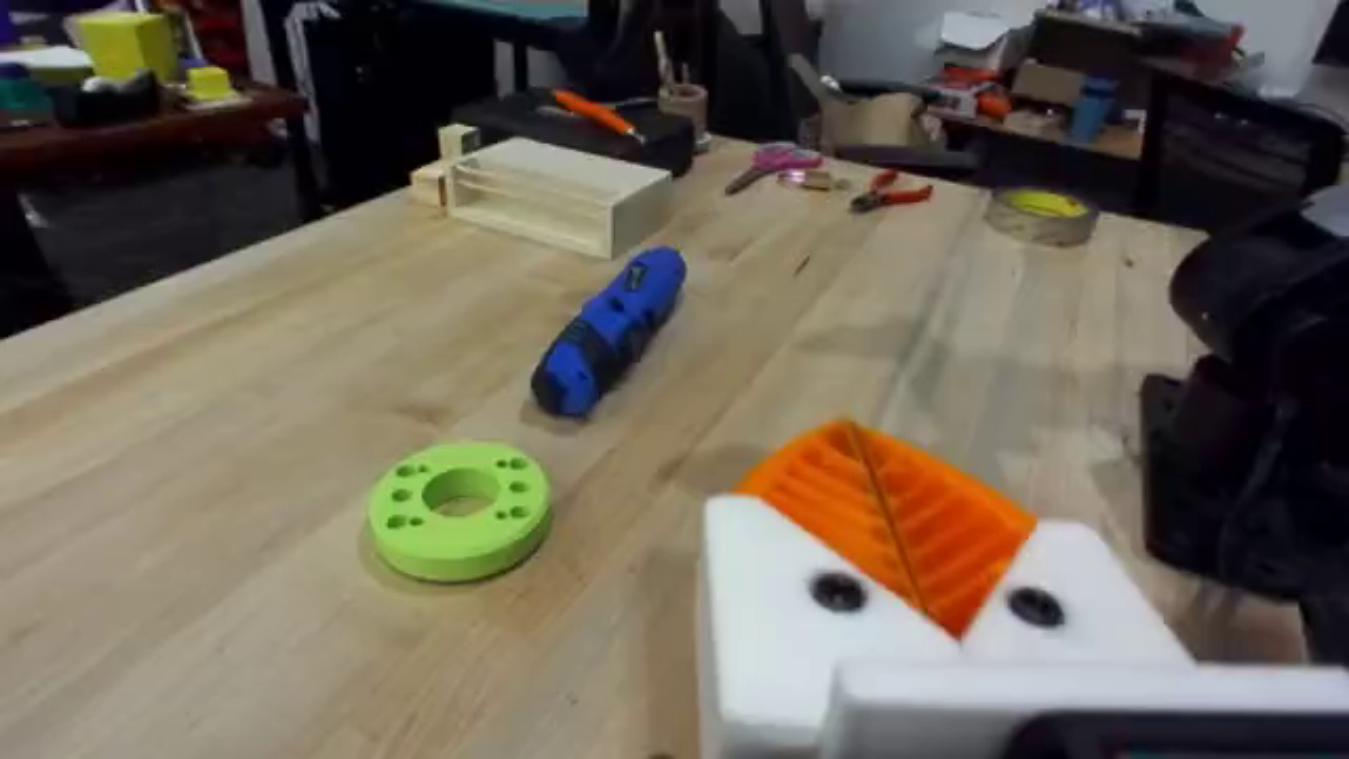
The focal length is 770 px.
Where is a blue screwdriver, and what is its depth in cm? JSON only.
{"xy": [614, 332], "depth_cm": 50.2}
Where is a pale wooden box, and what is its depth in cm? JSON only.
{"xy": [549, 190], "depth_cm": 70.5}
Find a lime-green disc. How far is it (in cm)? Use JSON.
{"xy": [460, 509], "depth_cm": 40.0}
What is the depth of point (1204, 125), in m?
1.290
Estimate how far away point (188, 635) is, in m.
0.330
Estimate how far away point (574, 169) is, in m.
0.723
